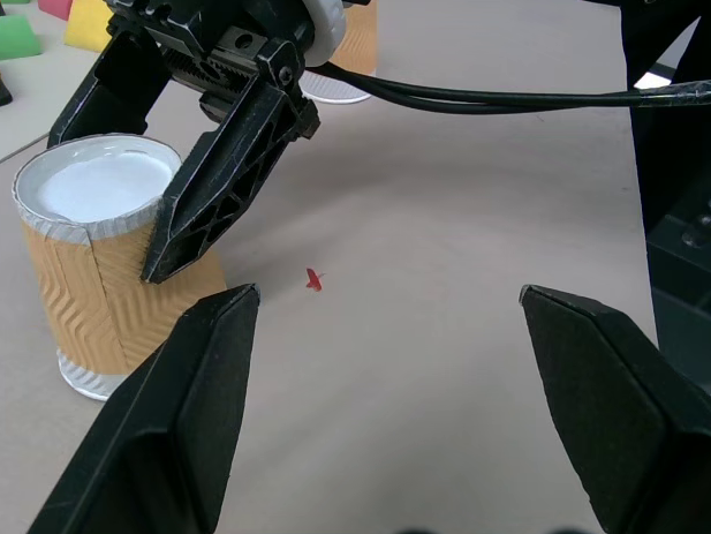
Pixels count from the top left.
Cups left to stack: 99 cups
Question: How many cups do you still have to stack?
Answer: I still have 99 cups to stack.

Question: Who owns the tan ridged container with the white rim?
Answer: Can't tell from the photo.

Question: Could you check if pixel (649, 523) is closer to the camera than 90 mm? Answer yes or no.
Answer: Yes

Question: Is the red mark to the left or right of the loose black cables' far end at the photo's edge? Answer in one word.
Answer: Left

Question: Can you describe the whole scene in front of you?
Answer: A black robotic gripper is at a tan, ridged container with a white rim on a pale grey surface, while my own two dark fingers are open in the foreground. There is a small red mark on the surface, and black cables run across the top towards the right. Another tan and white object is partly visible behind the gripper, with some green, yellow and pink items in the top left corner.

